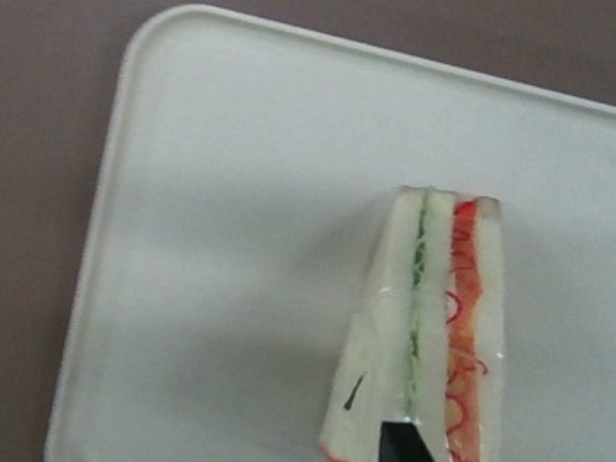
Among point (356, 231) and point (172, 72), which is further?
point (356, 231)

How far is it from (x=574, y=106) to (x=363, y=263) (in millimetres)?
119

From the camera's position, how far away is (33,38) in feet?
1.022

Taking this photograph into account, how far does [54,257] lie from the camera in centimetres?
33.7

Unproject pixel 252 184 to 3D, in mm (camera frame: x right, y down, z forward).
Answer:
(-27, -22, 330)

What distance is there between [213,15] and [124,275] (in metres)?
0.133

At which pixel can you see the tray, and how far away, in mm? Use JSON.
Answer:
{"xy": [227, 289], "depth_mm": 342}

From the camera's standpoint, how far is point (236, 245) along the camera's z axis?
1.105ft

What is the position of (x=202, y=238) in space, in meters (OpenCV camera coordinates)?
(-0.052, 0.003, 0.336)

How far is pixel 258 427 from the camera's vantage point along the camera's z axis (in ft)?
1.182

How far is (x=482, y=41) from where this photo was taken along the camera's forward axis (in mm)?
320

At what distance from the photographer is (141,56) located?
31.3 cm

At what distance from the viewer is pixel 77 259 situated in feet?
1.107

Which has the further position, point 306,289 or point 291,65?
point 306,289

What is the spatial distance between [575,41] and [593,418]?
18.5cm

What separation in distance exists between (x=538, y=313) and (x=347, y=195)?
0.360ft

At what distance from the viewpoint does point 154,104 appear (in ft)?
1.046
